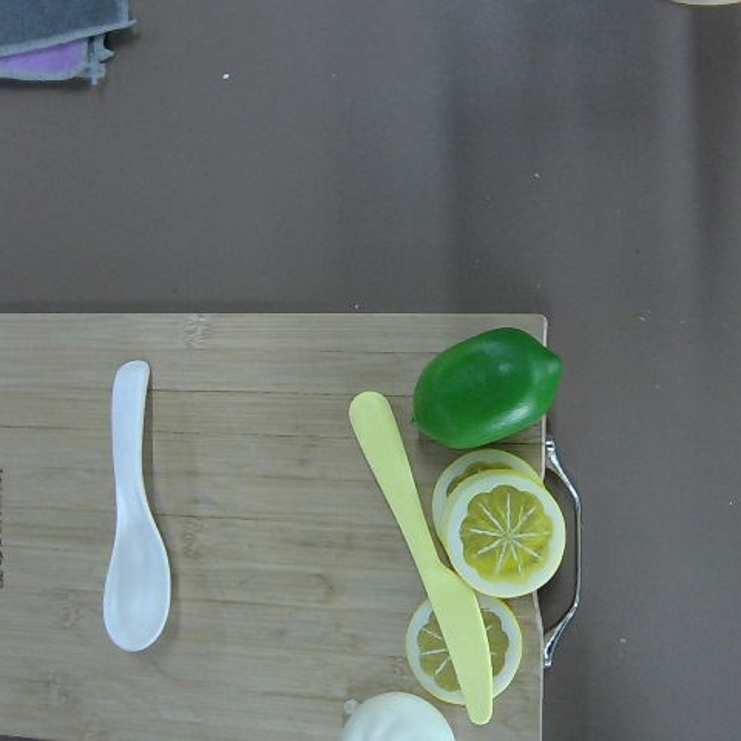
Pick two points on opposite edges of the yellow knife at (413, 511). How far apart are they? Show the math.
Physical size ≈ 16.6 cm
Endpoints: (366, 392), (491, 705)
Size in the image = √((491 − 366)² + (705 − 392)²) = 337 px
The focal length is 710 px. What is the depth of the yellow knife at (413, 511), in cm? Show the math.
Distance from the camera = focal length × physical size ÷ size in the image = 710 × 16.6 ÷ 337 = 35.0 cm
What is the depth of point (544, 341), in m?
0.357
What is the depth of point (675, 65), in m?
0.360
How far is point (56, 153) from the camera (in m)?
0.412
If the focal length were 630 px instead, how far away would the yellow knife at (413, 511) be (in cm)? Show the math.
Distance from the camera = focal length × physical size ÷ size in the image = 630 × 16.6 ÷ 337 = 31.0 cm
